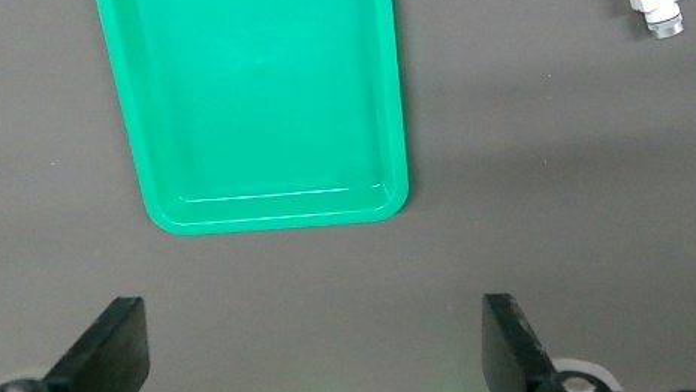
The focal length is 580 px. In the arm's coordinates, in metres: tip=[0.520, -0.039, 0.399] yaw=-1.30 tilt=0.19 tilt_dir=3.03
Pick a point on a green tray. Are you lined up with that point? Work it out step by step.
Green tray: pixel (117, 50)
Spot straight below the gripper: (371, 72)
Gap right in the image ≈ -0.235 m
Gap up in the image ≈ 0.027 m
Image right, in the arm's axes = (cos(yaw), sin(yaw)) = (cos(-1.30), sin(-1.30)) = (0.267, -0.964)
Image up, in the arm's axes = (-sin(yaw), cos(yaw)) = (0.964, 0.267)
Move = gap right × image right + gap up × image up = -0.235 × (0.267, -0.964) + 0.027 × (0.964, 0.267) = (-0.037, 0.234) m
Target = tip + move = (0.520, -0.039) + (-0.037, 0.234) = (0.483, 0.195) m
Length of the move = √((-0.037)² + 0.234²) = 0.237 m
Lined up (within 0.02 m)? 0.237 ≥ 0.02, so no
